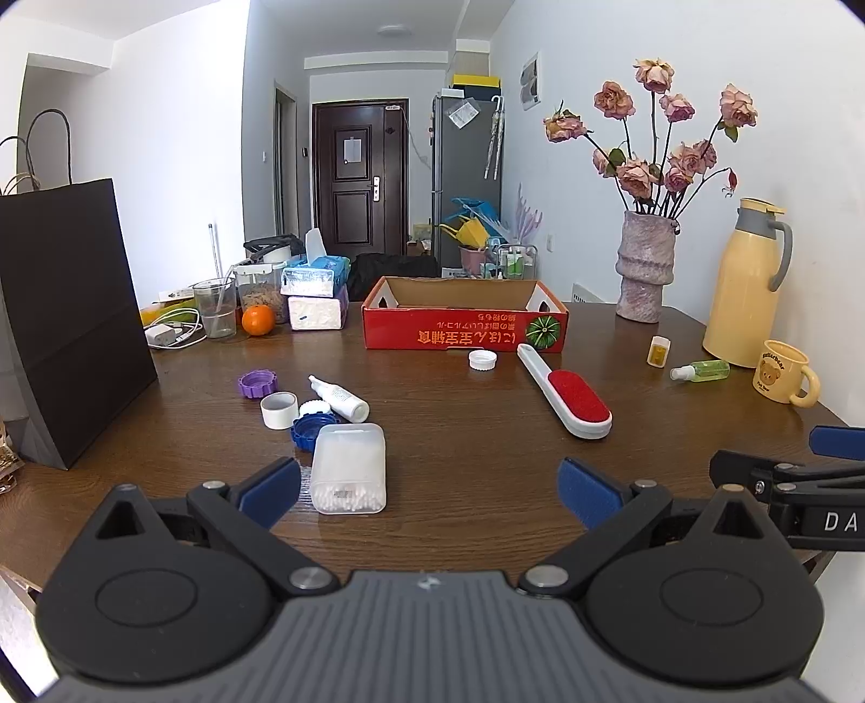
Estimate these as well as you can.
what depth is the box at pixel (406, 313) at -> Close to 0.622 meters.
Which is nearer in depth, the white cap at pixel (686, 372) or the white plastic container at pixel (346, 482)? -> The white plastic container is the nearer one.
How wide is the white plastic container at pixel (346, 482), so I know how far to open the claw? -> Close to 0.063 meters.
